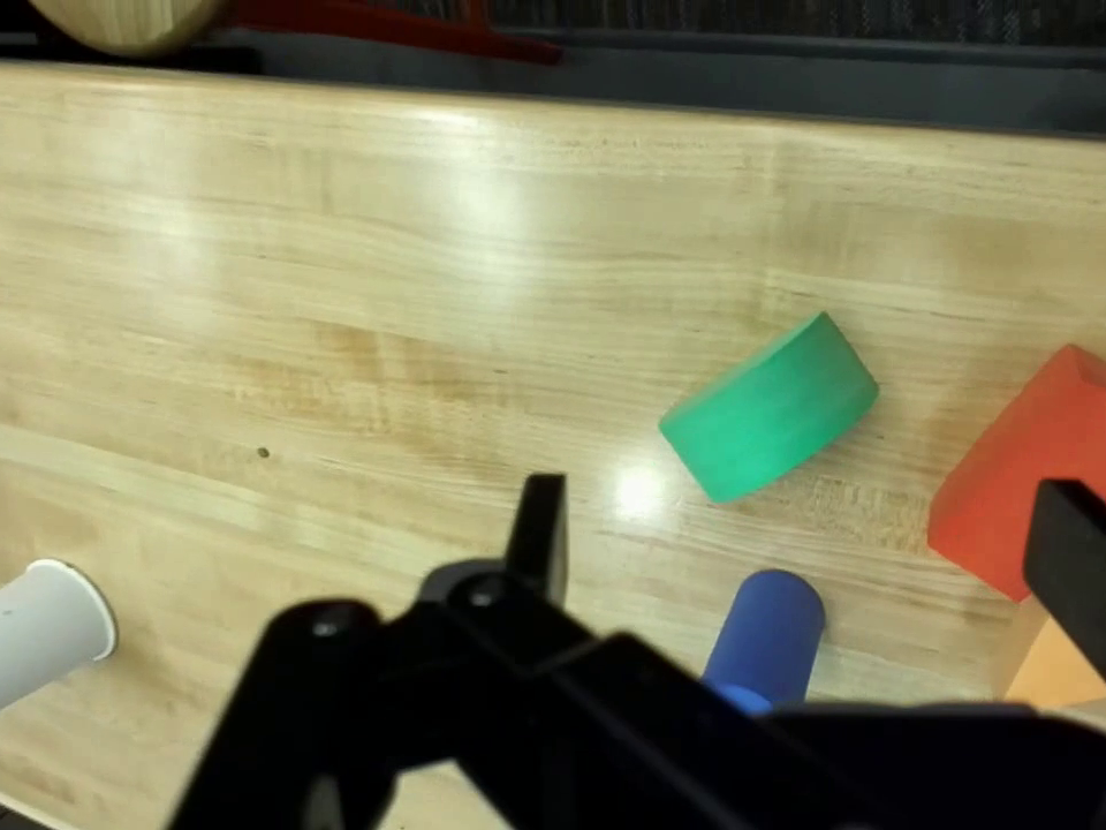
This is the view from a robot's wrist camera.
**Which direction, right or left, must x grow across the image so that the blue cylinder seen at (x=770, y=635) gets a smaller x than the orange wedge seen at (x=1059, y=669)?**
Right

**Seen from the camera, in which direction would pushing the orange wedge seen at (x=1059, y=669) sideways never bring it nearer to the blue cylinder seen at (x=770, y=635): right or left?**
Right

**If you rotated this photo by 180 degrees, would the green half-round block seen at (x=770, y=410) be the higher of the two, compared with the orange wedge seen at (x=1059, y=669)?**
No

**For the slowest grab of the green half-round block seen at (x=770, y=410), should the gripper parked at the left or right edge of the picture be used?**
Left

